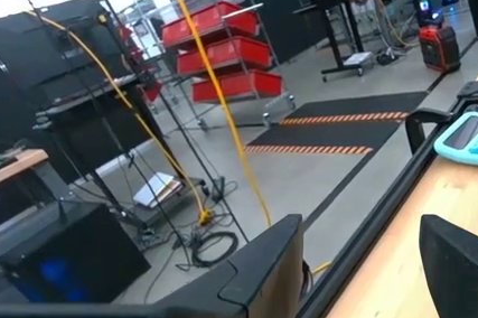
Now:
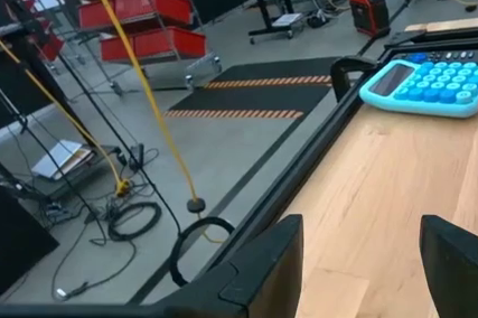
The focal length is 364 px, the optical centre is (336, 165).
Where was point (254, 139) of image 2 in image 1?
[325, 174]
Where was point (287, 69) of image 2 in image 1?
[357, 106]
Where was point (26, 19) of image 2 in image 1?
[138, 71]
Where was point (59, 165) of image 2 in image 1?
[156, 194]
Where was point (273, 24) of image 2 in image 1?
[344, 62]
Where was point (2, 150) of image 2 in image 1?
[112, 180]
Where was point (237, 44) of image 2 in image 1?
[311, 82]
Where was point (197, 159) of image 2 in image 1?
[272, 192]
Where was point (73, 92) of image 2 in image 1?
[167, 128]
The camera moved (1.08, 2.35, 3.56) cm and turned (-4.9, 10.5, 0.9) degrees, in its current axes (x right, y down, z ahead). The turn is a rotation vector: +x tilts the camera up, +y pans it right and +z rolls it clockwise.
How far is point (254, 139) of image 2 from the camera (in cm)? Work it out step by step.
Same point in image 1: (325, 174)
Lens distortion: small
Without the rotation = (325, 174) rotated by (4.9, -10.5, -0.9) degrees = (257, 143)
Shift in y = 143 - 139 = 4 px, too small to triangulate
Depth ≈ 225.8 cm
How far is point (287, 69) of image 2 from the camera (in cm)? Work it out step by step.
Same point in image 1: (357, 106)
Lens distortion: small
Without the rotation = (357, 106) rotated by (4.9, -10.5, -0.9) degrees = (289, 73)
Shift in y = 73 - 69 = 4 px, too small to triangulate
Depth ≈ 312.1 cm
